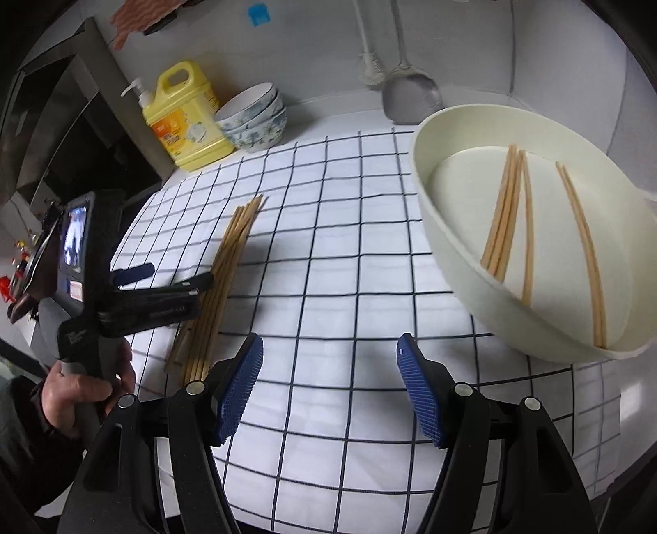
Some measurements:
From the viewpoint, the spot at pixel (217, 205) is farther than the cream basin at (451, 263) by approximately 18.9 centimetres.
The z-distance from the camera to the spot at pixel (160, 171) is 44.6 centimetres.
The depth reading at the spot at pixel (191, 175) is 43.6 centimetres.
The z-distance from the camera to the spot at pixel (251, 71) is 32.6 centimetres.
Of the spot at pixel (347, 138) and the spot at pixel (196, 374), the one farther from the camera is the spot at pixel (347, 138).
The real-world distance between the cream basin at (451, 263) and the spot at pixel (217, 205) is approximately 32.4 centimetres.
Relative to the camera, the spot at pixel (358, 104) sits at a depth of 38.3 centimetres.
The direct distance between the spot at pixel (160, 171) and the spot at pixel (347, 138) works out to 43.8 centimetres.
